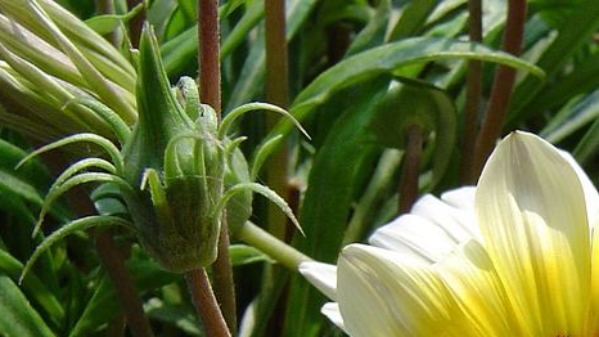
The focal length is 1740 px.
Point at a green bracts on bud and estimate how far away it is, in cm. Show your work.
Pixel: (174, 167)
Endpoints: (148, 28), (187, 268)
Apparent size = √((187 − 148)² + (268 − 28)²) = 243 px
True size ≈ 2.6 cm
Distance from the camera = focal length × true size / apparent size = 1740 × 2.6 / 243 = 18.6 cm
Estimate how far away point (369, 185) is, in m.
0.284
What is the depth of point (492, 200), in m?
0.205
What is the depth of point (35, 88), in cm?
20.0
